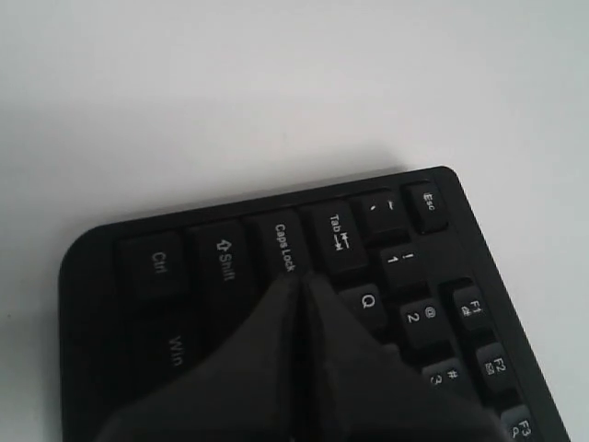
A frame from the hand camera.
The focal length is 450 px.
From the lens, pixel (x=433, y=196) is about 16.7 centimetres away.
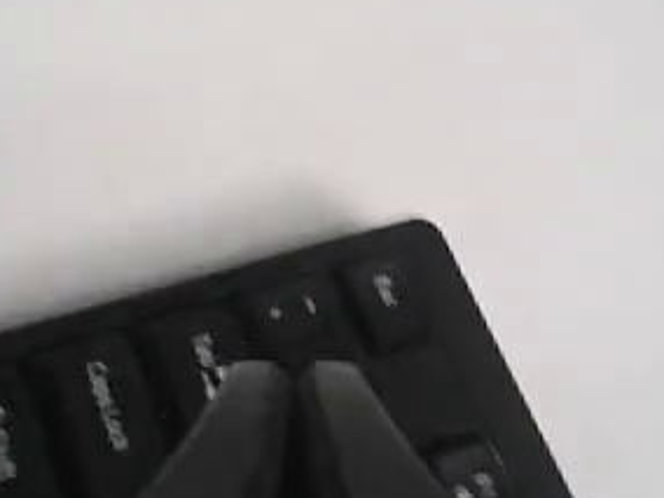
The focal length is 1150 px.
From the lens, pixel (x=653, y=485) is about 25.0 centimetres away.
